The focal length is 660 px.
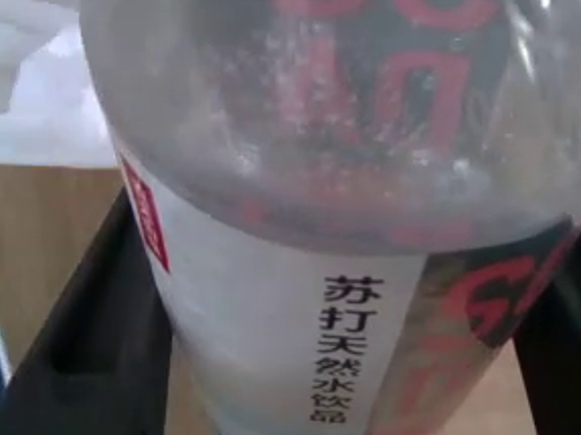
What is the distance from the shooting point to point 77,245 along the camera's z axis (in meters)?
0.324

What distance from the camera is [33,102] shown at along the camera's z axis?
0.243 metres

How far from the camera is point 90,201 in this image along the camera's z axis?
338 millimetres

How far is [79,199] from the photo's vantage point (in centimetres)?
33.3

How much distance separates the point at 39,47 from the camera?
29.5cm

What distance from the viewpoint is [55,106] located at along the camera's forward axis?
0.244 meters

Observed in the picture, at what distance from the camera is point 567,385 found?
0.088 m

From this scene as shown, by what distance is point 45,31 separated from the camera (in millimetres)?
309
